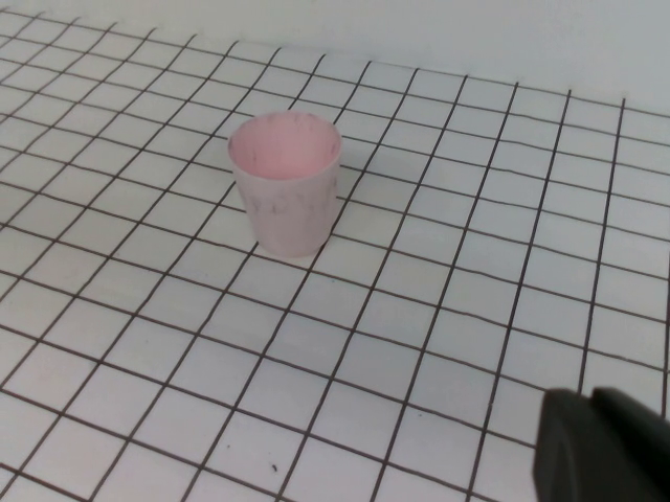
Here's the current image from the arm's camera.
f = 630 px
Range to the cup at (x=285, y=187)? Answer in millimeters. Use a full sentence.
The distance between the lens and the cup at (x=285, y=187) is 418 mm.
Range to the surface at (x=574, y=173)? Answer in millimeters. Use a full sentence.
The distance between the lens and the surface at (x=574, y=173) is 542 mm.
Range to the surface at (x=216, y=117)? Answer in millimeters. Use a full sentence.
The distance between the lens and the surface at (x=216, y=117) is 600 mm.
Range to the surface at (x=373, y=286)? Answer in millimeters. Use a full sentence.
The distance between the lens and the surface at (x=373, y=286) is 465 mm.
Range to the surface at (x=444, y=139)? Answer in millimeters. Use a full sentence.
The distance between the lens and the surface at (x=444, y=139) is 574 mm.
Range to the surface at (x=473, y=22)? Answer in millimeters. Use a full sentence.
The distance between the lens and the surface at (x=473, y=22) is 595 mm.
